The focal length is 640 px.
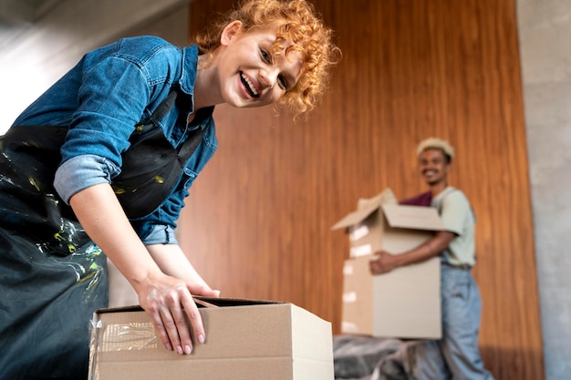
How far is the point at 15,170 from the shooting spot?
932mm

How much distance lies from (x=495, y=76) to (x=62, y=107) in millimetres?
3408

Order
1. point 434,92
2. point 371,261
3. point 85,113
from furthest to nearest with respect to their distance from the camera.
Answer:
point 434,92, point 371,261, point 85,113

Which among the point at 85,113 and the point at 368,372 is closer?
the point at 85,113

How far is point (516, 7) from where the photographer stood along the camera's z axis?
3.91 m

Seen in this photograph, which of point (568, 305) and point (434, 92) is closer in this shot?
point (568, 305)

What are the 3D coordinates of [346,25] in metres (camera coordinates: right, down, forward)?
(0.45, -1.23, 4.77)

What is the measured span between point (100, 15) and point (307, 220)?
339 centimetres

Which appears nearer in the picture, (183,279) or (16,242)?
(16,242)

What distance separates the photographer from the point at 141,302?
77cm

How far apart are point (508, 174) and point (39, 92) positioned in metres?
5.54

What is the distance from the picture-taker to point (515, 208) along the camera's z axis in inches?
143

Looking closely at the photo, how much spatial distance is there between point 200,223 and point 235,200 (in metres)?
0.45

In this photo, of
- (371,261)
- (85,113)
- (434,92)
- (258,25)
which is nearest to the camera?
(85,113)

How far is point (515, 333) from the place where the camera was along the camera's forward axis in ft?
11.5

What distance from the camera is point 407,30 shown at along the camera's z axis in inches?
173

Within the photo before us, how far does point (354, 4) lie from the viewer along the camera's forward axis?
15.6ft

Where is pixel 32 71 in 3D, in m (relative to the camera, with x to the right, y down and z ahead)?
(-2.93, -1.37, 7.38)

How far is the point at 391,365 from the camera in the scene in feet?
10.9

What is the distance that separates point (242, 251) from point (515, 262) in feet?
7.27

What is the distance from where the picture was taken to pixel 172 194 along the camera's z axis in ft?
3.90

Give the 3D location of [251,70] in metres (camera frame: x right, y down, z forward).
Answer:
(-0.06, -0.20, 1.04)

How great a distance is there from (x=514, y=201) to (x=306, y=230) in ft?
5.12
